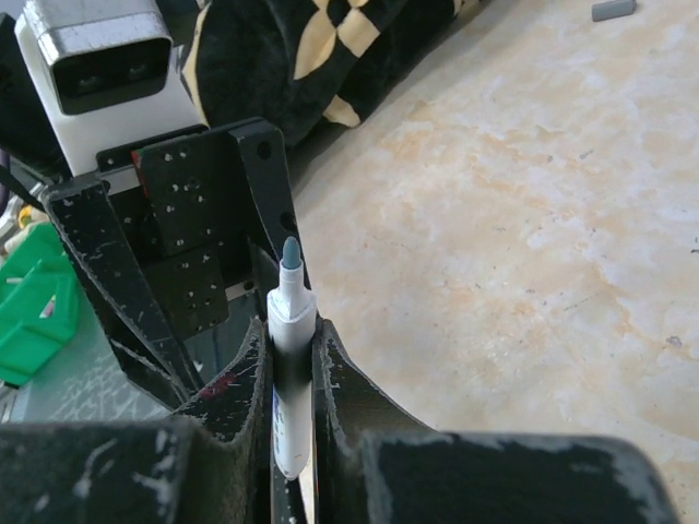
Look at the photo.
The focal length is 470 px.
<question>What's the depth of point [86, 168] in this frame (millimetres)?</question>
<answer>roughly 187 millimetres</answer>
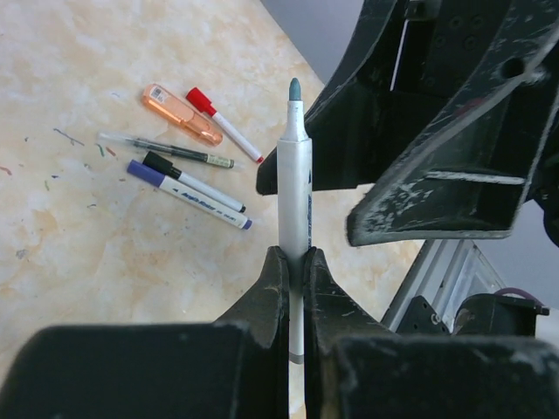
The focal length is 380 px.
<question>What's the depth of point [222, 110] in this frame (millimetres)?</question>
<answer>roughly 428 millimetres</answer>
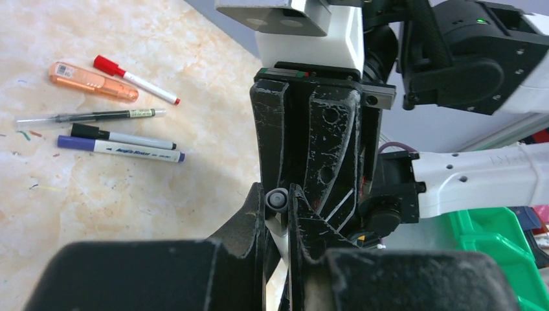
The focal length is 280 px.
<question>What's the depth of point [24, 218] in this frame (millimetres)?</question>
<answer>roughly 225 millimetres</answer>
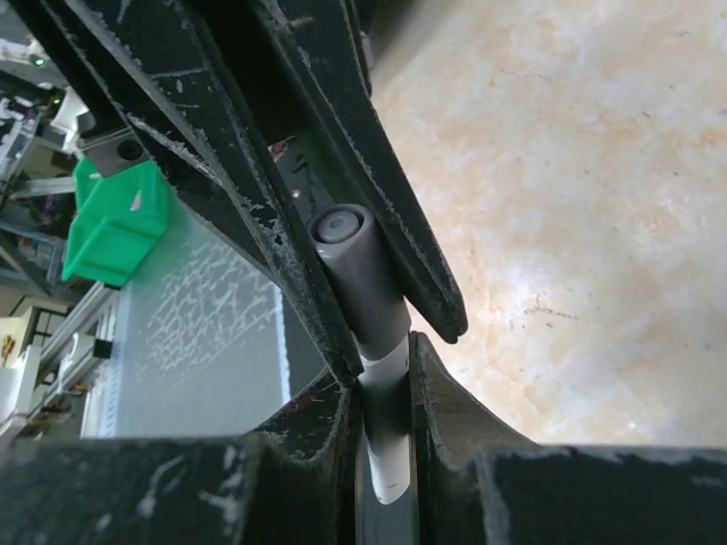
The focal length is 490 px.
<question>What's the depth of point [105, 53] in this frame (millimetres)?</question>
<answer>roughly 107 millimetres</answer>
